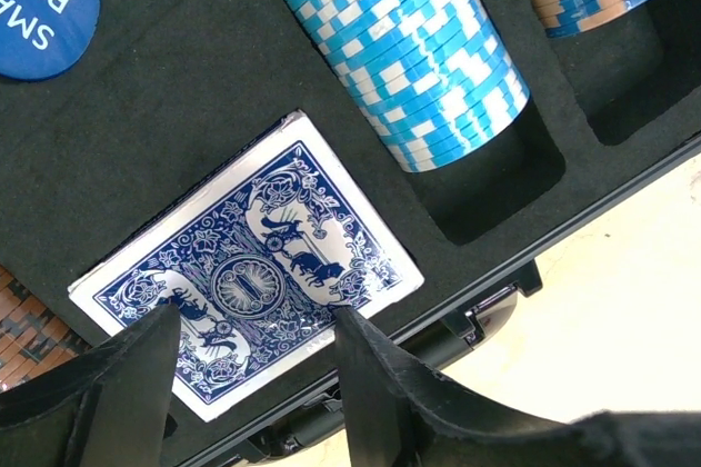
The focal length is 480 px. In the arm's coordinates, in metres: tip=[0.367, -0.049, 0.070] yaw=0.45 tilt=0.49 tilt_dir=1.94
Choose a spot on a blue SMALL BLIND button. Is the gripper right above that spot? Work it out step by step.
Blue SMALL BLIND button: at (17, 10)
Spot straight below the gripper: (256, 310)
Offset right in the picture ≈ -0.068 m
Offset up in the picture ≈ 0.086 m
Picture right, in the arm's axes = (cos(yaw), sin(yaw)) = (cos(0.45), sin(0.45)) = (0.900, 0.435)
Picture up, in the arm's axes = (-sin(yaw), cos(yaw)) = (-0.435, 0.900)
Move = offset right × picture right + offset up × picture up = -0.068 × (0.900, 0.435) + 0.086 × (-0.435, 0.900) = (-0.099, 0.048) m
New position = tip + move = (0.367, -0.049) + (-0.099, 0.048) = (0.268, -0.001) m
Distance to move = √((-0.099)² + 0.048²) = 0.110 m
Lined up (within 0.02 m)? 0.110 ≥ 0.02, so no
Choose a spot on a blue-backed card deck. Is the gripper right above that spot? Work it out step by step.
Blue-backed card deck: at (272, 249)
Spot straight below the gripper: (256, 310)
Offset right in the picture ≈ 0.005 m
Offset up in the picture ≈ 0.021 m
Picture right, in the arm's axes = (cos(yaw), sin(yaw)) = (cos(0.45), sin(0.45)) = (0.900, 0.435)
Picture up, in the arm's axes = (-sin(yaw), cos(yaw)) = (-0.435, 0.900)
Move = offset right × picture right + offset up × picture up = 0.005 × (0.900, 0.435) + 0.021 × (-0.435, 0.900) = (-0.005, 0.021) m
New position = tip + move = (0.367, -0.049) + (-0.005, 0.021) = (0.362, -0.028) m
Distance to move = √((-0.005)² + 0.021²) = 0.022 m
Lined up (within 0.02 m)? 0.022 ≥ 0.02, so no
